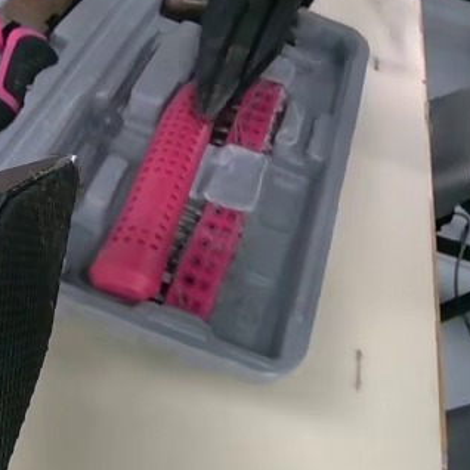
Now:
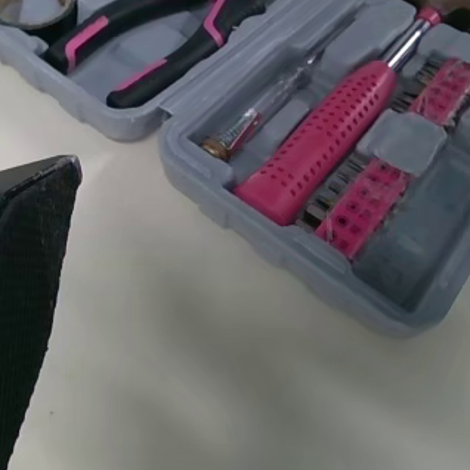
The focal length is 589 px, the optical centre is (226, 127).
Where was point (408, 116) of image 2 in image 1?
[228, 148]
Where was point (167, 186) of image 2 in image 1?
out of view
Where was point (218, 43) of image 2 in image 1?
[13, 109]
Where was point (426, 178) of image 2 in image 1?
[257, 209]
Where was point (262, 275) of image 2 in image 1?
[121, 360]
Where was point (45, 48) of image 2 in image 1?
out of view
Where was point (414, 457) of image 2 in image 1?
out of view
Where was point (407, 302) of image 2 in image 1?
[272, 350]
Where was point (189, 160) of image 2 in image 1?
hidden
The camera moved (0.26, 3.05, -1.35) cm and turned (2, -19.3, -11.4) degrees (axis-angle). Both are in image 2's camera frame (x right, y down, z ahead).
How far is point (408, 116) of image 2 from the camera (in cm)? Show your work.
Match in image 1: (228, 148)
Lens distortion: small
Without the rotation = (228, 148) rotated by (-2, 19.3, 11.4) degrees = (427, 191)
Shift in y = 191 - 116 = 75 px
Pixels from centre = 191 - 127 = 64 px
Depth = (focal length * move down - pixels from centre * move ahead) / shift = (589 * 3.05 - 64 * (-1.35)) / 75 = (1796.45 - (-86.4)) / 75 = 1882.85 / 75 = 25.1 cm
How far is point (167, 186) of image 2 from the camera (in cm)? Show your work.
Match in image 1: out of view, so can't triangulate
Estimated depth: about 22.9 cm
